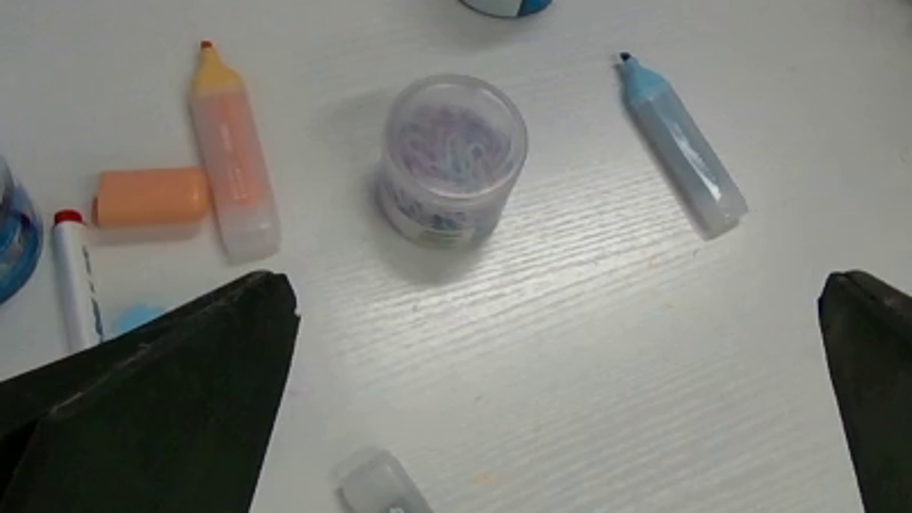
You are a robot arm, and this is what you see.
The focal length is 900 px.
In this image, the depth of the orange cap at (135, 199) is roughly 0.350m.
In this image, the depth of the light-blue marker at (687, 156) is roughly 0.437m.
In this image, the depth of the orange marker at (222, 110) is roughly 0.380m.
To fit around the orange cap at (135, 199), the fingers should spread 0.023m.
